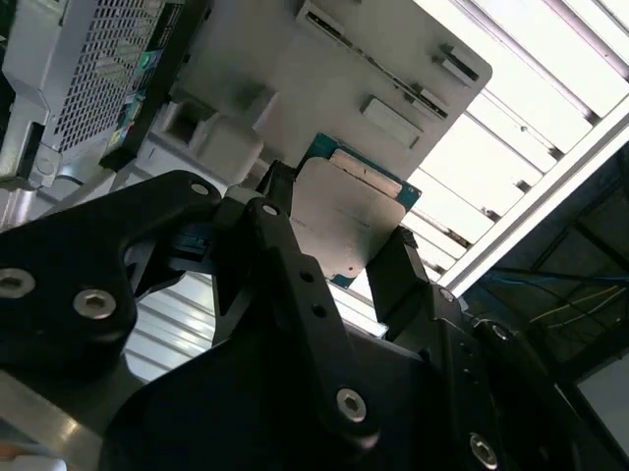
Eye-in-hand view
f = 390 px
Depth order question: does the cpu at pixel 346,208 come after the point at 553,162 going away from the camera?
No.

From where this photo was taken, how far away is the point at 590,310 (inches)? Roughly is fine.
57 in.

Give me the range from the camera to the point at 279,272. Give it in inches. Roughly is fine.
3 in.

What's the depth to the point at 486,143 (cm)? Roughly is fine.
36 cm.

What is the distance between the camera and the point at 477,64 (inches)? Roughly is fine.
12 in.

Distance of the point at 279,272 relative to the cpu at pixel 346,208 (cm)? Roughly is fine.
6 cm.

